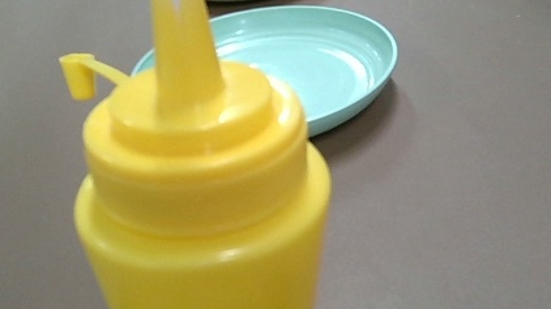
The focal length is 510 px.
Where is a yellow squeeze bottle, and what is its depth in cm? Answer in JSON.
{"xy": [201, 201], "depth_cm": 7.3}
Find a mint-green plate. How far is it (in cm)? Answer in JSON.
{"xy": [332, 54], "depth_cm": 41.0}
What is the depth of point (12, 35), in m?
0.56
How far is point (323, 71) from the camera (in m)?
0.39
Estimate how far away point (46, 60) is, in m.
0.49
